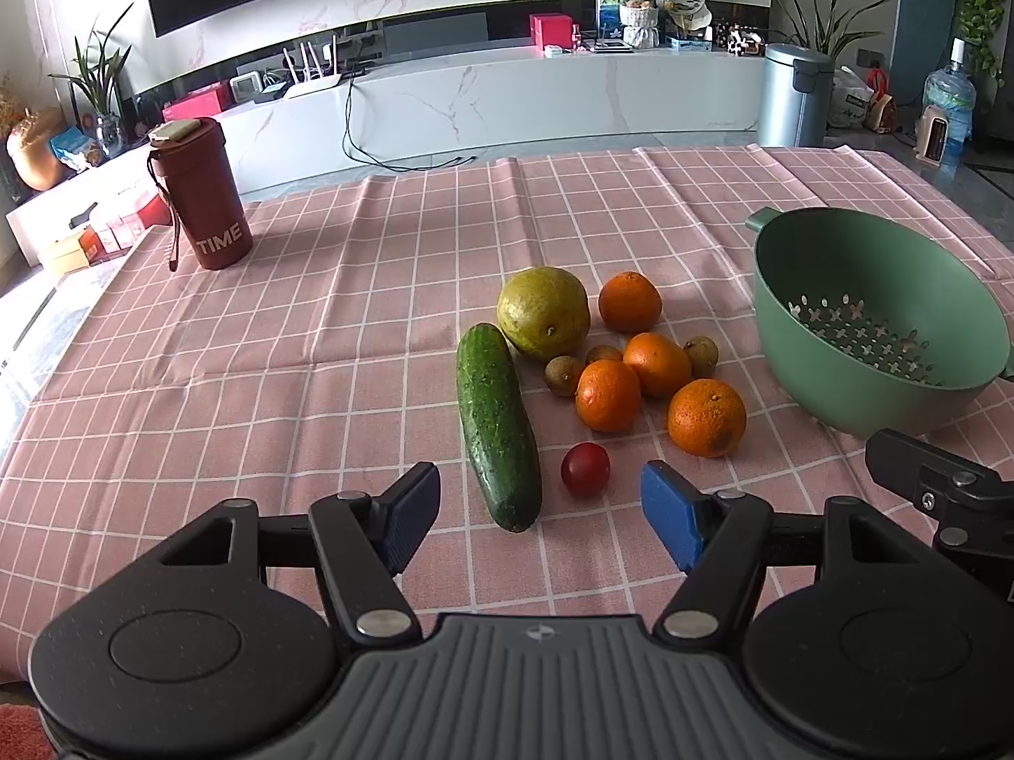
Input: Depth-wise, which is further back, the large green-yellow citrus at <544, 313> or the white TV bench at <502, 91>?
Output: white TV bench
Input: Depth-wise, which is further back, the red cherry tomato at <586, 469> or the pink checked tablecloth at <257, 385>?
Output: pink checked tablecloth
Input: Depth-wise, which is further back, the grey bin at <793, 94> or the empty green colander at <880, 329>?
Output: grey bin
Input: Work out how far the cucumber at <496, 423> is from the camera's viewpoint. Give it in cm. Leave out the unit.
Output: 27.8
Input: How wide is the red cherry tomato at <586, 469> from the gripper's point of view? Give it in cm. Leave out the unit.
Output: 2.7
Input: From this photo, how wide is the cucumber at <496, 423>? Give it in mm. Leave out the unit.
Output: 37
